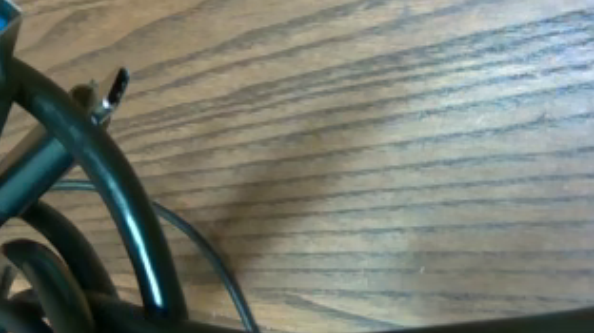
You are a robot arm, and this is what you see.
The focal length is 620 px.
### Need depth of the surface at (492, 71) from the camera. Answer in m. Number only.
0.218

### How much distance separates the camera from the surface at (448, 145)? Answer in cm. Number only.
22.1

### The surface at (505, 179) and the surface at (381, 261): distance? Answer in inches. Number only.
1.9

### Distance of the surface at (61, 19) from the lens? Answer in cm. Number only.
27.9

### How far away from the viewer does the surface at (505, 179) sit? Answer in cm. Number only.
21.5

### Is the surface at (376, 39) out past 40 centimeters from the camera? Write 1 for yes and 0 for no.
0

